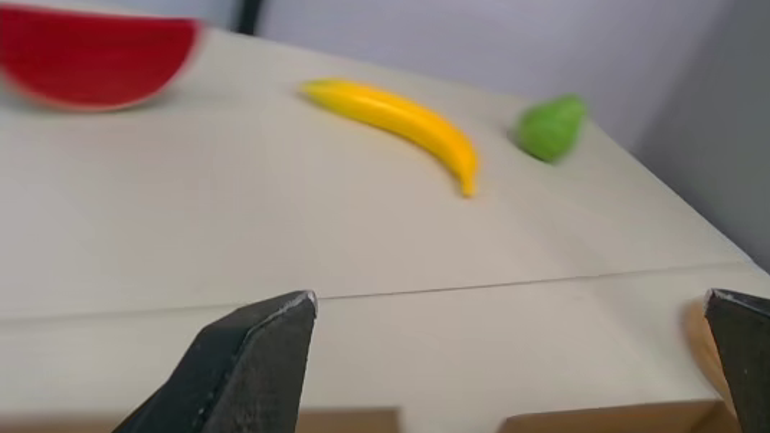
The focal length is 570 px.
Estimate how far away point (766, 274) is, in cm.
75.2
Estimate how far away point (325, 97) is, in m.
0.547
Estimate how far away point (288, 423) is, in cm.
8.7
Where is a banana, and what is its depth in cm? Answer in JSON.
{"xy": [379, 108], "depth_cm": 56.1}
